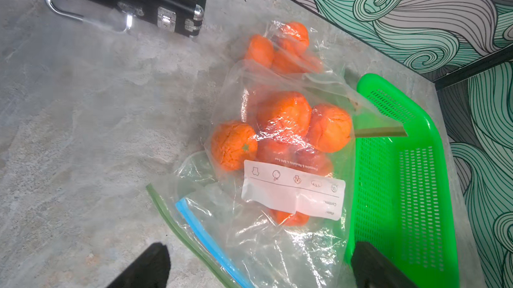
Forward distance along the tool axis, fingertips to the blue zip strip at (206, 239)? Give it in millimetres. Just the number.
110
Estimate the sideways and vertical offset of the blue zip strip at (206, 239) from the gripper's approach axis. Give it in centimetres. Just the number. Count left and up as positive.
(6.5, -13.8)
